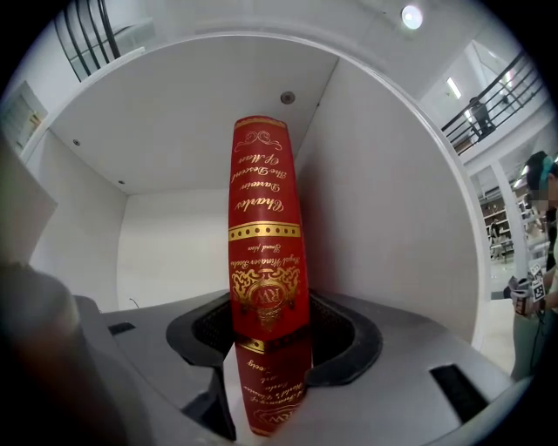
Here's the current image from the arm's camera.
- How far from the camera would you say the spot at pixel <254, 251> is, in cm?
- Looks like 6.7 cm.
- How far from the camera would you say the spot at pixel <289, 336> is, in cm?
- Looks like 6.3 cm.
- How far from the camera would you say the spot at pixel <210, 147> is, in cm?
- Looks like 14.7 cm.
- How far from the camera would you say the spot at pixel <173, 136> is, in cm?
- Looks like 11.9 cm.
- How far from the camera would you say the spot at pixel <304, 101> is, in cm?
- Looks like 10.0 cm.
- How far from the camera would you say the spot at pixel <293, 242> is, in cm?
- Looks like 7.4 cm.
